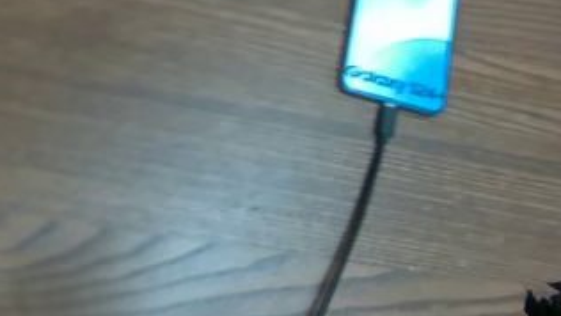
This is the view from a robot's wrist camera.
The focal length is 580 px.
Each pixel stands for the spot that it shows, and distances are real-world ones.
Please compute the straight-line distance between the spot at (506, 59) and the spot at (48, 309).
Somewhere around 14.1 inches.
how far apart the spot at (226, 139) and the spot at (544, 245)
That's roughly 9.0 inches.
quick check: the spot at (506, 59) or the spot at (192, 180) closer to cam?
The nearer one is the spot at (192, 180).
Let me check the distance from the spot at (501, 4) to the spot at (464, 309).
That's roughly 9.0 inches.
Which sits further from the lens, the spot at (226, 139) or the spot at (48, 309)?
That would be the spot at (226, 139).
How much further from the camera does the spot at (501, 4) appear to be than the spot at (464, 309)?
The spot at (501, 4) is 2.5 inches farther back.
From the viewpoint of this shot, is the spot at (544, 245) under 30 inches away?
Yes
